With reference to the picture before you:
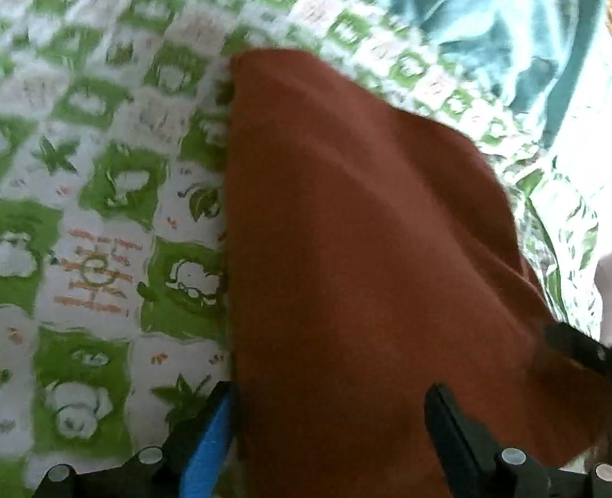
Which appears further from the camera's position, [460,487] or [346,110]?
[346,110]

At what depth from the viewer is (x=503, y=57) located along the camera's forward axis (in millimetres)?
350

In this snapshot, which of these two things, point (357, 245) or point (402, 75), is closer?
point (357, 245)

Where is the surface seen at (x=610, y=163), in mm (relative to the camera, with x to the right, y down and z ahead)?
(644, -220, 510)

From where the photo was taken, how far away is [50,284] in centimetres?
10.2

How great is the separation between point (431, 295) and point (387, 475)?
8.7cm

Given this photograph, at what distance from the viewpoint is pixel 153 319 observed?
12.2 centimetres

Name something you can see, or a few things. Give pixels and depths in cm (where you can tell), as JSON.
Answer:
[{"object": "rust-orange garment", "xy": [367, 270], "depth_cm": 14.7}, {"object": "green-and-white checked sheet", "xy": [34, 259]}]

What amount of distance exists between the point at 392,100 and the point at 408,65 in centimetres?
6.0

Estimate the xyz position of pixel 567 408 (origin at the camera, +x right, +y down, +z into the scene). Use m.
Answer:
(0.169, 0.097, 0.156)

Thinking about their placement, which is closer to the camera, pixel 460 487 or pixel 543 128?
pixel 460 487

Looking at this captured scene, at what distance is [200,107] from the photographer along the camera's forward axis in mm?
193

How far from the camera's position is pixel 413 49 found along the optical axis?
322mm

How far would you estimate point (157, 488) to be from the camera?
60 millimetres

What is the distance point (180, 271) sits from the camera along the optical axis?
13.9 centimetres

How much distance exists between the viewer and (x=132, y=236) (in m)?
0.133

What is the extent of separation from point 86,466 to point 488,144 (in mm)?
508

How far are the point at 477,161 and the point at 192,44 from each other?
0.767ft
